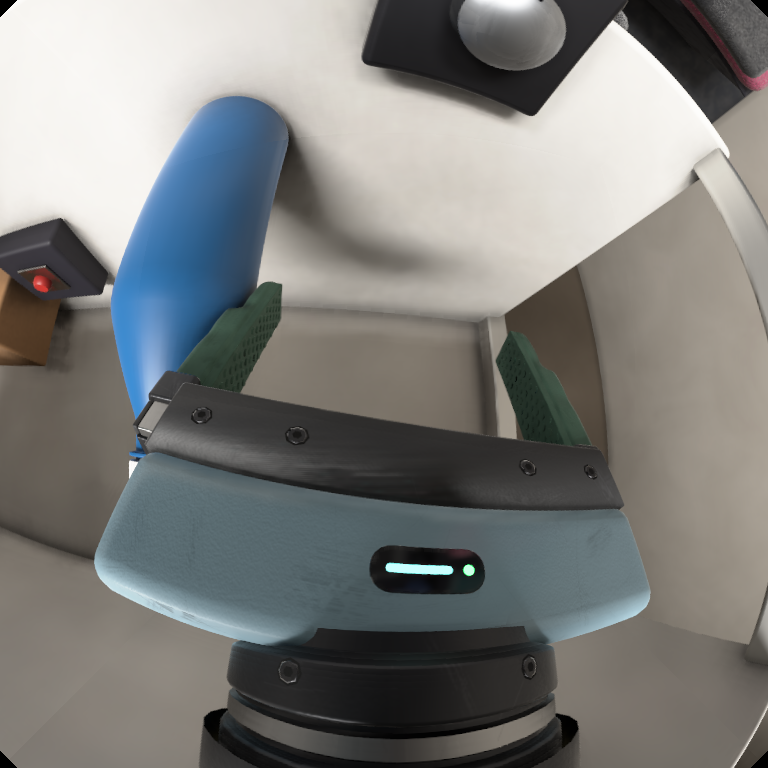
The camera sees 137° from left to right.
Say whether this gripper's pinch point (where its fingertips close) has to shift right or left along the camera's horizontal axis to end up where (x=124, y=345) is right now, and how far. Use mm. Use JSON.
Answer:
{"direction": "left", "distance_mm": 108}

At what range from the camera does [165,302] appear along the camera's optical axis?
9.6 centimetres

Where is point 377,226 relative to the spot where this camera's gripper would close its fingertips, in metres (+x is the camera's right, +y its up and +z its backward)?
(-0.012, 0.115, -0.120)

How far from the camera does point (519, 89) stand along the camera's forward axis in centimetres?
10.4

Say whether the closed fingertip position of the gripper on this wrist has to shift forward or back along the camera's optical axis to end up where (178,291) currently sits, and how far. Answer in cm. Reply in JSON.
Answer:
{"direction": "back", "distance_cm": 5.2}

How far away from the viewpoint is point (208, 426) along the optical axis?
5.6cm

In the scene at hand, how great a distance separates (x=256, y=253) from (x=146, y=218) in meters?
0.06

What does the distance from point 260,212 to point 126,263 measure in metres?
0.07

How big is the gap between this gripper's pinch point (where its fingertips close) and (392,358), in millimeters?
303

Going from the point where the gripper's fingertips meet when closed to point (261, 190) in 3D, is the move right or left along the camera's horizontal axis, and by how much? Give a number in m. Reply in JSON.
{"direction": "left", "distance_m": 0.067}

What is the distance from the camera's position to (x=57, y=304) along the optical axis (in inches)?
10.97

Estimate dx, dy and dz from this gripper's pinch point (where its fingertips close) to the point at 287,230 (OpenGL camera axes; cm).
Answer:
(-9.6, 11.4, -11.7)

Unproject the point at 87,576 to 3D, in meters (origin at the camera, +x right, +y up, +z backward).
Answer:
(-0.381, -0.247, -0.229)

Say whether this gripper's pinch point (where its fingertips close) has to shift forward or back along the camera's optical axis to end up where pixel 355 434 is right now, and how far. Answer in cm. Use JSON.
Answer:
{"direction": "back", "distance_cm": 8.6}

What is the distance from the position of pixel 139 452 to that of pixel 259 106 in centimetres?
19.1

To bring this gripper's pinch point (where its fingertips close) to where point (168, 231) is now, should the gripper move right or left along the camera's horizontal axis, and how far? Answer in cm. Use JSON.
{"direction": "left", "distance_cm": 9.1}

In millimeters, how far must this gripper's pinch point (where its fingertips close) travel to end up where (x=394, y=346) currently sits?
309

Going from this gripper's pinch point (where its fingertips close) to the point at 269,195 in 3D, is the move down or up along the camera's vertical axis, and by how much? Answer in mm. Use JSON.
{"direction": "up", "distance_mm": 70}

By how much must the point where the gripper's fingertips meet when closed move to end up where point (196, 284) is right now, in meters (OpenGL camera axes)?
(-0.076, 0.008, 0.048)

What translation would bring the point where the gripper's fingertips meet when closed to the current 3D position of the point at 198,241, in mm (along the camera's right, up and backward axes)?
(-79, 27, 47)
